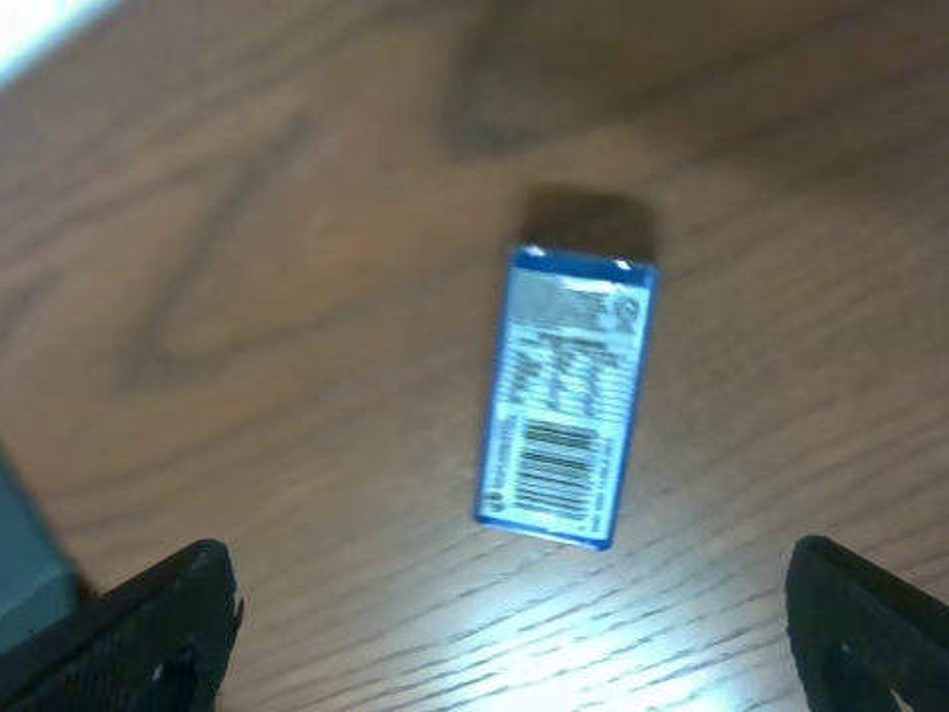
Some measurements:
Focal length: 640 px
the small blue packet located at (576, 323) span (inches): 3.0
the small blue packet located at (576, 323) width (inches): 1.4
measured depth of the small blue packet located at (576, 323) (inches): 6.4
